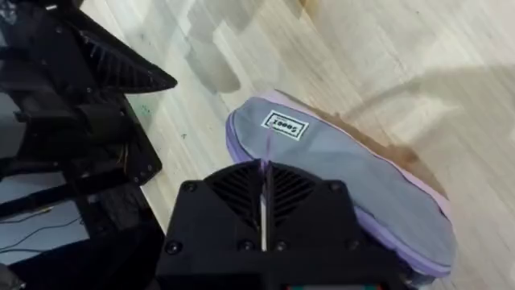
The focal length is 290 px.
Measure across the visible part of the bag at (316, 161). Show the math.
Real size ≈ 21.0 cm
Endpoints: (233, 111), (456, 247)
Size in the image = √((456 − 233)² + (247 − 111)²) = 261 px
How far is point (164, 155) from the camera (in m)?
0.433
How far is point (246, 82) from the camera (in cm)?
34.1
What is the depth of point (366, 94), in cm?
27.8
